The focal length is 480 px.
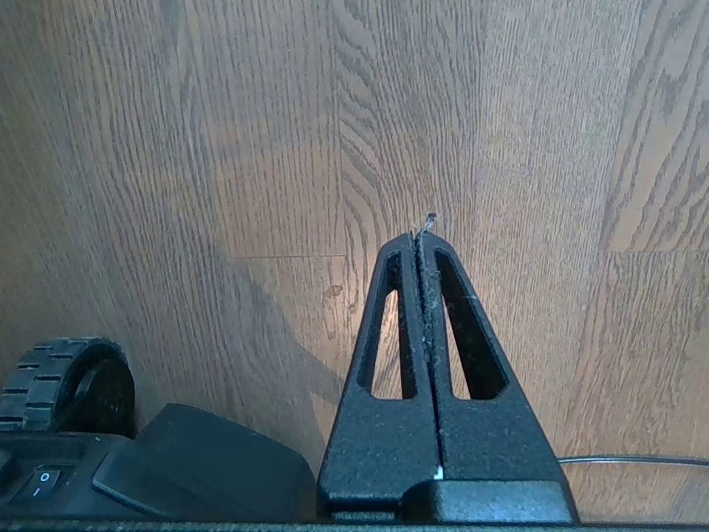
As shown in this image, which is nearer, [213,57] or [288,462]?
[213,57]

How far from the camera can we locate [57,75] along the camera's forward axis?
419 mm

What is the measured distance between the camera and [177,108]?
42.4 centimetres

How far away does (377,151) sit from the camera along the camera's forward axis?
1.398ft

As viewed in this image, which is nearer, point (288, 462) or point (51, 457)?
point (51, 457)

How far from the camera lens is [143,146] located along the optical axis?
440 mm

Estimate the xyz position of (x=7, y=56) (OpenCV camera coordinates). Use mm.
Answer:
(-295, -178, 416)

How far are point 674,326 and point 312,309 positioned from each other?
14.97 inches

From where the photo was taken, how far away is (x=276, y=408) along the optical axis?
558mm

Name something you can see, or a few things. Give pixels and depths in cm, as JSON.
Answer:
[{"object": "base wheel", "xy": [60, 385], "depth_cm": 43.0}]

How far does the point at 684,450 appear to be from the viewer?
0.55 meters

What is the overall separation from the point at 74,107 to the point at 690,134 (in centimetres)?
54.5

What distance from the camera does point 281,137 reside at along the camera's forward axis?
0.43 meters

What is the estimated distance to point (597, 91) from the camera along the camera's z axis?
1.284ft

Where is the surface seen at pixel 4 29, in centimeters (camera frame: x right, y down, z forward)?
(-29.0, -19.6, 40.7)

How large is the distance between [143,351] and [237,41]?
34.1 cm

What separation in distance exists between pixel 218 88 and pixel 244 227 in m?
0.13

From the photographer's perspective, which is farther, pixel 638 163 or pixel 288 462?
pixel 288 462
